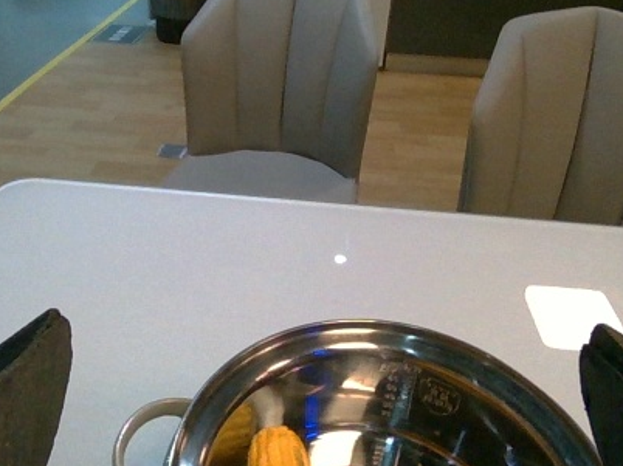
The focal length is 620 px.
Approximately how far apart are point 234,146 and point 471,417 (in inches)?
51.52

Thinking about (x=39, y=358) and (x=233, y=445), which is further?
(x=233, y=445)

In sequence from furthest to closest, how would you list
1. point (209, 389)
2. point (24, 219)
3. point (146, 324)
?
1. point (24, 219)
2. point (146, 324)
3. point (209, 389)

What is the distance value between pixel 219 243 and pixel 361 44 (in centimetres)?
77.5

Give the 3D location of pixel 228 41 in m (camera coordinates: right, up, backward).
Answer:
(-0.201, 0.465, -1.470)

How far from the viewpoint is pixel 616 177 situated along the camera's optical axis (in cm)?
123.8

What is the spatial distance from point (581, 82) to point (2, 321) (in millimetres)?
1067

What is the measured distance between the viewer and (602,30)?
1.164m

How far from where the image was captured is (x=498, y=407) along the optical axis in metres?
0.397

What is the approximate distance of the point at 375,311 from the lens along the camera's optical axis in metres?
0.667

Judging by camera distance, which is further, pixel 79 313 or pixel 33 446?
pixel 79 313

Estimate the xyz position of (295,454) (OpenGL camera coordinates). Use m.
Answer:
(-0.010, -0.128, -0.364)

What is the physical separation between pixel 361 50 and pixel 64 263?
88.8 cm

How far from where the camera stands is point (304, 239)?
0.777 metres

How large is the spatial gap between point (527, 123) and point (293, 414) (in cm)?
93.6

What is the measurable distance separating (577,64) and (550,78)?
0.056m

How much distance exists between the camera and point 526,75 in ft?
3.788

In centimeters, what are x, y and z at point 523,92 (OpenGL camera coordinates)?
(38.9, 26.1, -116.2)

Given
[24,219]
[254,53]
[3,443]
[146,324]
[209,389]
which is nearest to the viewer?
[3,443]

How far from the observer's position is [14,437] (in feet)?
0.261

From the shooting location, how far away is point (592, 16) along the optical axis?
1160 millimetres

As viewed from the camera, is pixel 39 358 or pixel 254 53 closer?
pixel 39 358

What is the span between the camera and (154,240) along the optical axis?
2.476 feet
